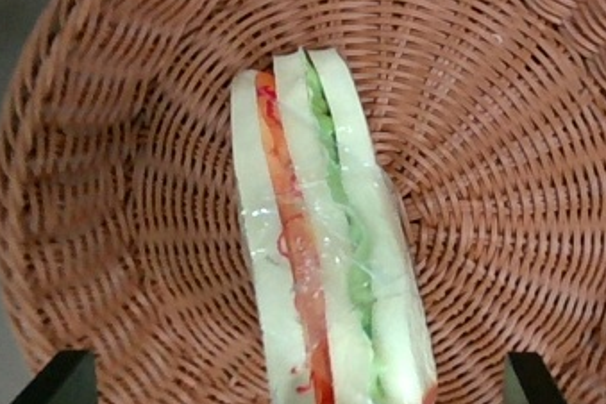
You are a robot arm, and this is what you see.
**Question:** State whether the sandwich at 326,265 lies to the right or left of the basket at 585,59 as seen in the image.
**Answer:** left

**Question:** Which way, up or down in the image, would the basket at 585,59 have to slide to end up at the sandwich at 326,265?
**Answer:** down

